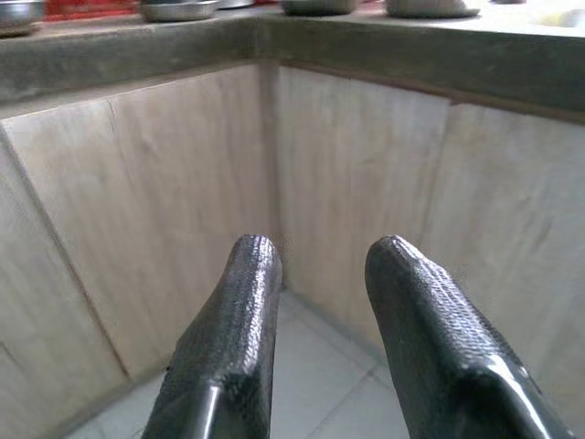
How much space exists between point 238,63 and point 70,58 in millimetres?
323

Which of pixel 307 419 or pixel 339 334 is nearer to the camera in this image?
pixel 307 419

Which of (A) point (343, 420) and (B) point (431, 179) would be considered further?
(A) point (343, 420)

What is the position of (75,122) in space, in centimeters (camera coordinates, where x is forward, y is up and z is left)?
(61.9, 15.3, 35.9)

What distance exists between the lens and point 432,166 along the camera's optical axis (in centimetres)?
60.2

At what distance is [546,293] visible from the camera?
552 millimetres

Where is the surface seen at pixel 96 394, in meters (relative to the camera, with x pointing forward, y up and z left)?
(0.874, -0.425, 0.458)

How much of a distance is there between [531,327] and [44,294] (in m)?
0.853

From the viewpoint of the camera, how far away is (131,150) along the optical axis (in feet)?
2.305

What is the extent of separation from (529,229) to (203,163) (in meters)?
0.624

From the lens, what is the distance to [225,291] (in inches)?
2.90

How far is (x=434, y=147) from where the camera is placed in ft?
1.918

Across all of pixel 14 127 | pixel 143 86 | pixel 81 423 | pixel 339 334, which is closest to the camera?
pixel 14 127

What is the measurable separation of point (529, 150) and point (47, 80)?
0.705m

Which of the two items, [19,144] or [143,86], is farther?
[143,86]

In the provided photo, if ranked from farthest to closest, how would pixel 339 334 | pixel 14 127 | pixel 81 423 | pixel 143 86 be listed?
1. pixel 339 334
2. pixel 81 423
3. pixel 143 86
4. pixel 14 127

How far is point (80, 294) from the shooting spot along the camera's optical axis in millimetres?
741

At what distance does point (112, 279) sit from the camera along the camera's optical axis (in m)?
0.777

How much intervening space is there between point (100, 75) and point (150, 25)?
134mm

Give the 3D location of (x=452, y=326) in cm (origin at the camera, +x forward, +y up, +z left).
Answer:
(6.3, -1.9, -2.7)

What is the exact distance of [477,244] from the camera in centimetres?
60.2

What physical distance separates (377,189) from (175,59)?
17.86 inches

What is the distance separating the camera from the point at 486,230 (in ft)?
1.902
